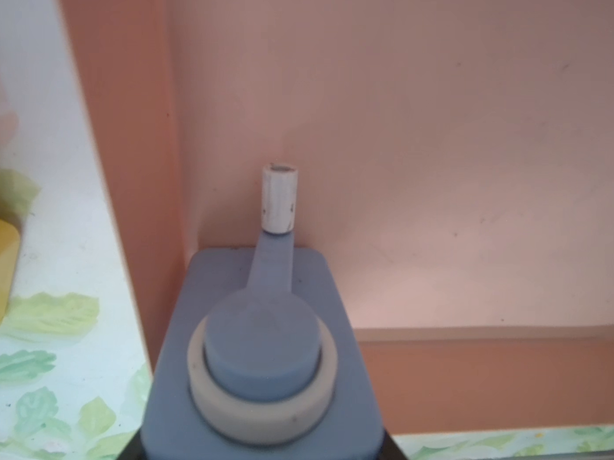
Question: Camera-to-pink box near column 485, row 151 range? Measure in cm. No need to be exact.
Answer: 12

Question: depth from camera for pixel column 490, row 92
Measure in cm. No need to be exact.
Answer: 11

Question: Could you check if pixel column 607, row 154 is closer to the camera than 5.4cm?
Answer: no

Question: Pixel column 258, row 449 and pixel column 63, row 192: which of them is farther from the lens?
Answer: pixel column 63, row 192

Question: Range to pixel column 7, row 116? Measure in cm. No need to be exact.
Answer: 8

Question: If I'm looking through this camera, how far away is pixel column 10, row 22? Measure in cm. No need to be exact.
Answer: 7

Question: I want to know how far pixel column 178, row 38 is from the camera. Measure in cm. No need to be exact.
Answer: 8

